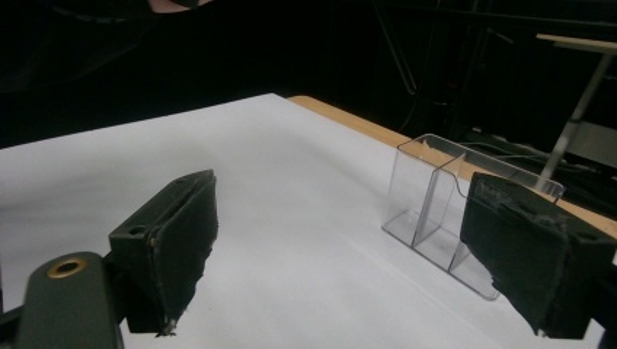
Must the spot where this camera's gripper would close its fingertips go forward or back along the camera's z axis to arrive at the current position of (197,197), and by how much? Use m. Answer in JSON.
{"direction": "back", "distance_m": 0.031}

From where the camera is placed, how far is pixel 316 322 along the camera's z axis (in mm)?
254

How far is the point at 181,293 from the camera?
0.074 m

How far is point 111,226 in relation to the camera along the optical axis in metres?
0.340

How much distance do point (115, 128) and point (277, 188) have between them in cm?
34.1

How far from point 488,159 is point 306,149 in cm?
27.8

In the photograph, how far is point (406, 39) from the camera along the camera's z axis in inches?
57.39

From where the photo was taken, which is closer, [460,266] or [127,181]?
[460,266]

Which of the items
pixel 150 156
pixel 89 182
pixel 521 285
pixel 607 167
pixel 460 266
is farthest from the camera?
pixel 607 167

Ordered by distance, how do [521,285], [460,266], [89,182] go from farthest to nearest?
[89,182] > [460,266] > [521,285]

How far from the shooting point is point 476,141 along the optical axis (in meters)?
1.881

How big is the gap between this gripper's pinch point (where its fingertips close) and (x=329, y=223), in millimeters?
252

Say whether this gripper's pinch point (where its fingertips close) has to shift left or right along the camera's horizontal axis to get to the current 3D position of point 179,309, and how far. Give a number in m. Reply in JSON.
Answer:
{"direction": "left", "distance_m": 0.039}

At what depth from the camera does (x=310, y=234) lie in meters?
0.342

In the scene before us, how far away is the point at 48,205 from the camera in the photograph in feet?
1.204

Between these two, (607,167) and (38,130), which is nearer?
(38,130)

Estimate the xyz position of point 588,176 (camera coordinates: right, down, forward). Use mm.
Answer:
(1509, 14, 1688)

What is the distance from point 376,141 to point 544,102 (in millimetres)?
1650

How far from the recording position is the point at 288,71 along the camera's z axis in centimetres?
115.7

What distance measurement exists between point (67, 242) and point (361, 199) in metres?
0.324

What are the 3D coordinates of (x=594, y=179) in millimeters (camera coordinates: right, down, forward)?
(1540, 30, 1688)

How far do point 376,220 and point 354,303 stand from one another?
0.119 m

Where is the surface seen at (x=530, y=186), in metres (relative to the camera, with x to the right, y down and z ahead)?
(0.191, 0.011, 0.269)

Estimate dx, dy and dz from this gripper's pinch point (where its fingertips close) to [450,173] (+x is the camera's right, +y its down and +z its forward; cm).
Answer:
(11.0, -0.7, 15.2)

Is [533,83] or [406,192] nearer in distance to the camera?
[406,192]

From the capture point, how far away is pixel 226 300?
26.9 centimetres
